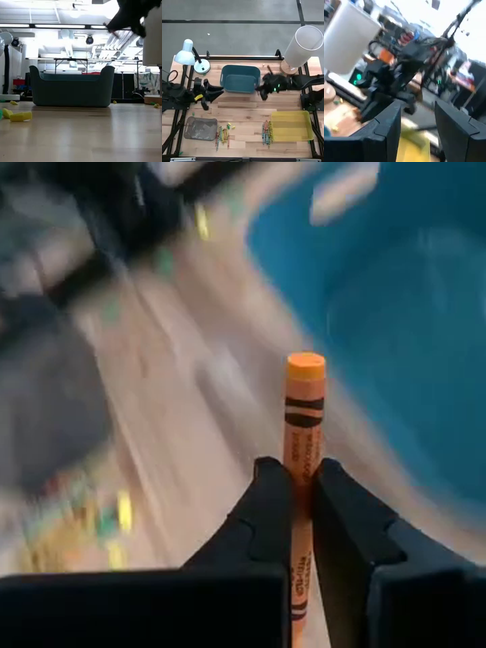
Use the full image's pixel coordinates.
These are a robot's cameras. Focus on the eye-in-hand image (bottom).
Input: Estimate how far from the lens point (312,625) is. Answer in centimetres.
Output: Somewhere near 29 centimetres.
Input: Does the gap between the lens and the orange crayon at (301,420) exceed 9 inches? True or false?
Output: false
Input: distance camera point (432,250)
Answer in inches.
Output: Looks like 15 inches.
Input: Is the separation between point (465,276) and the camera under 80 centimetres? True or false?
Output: true
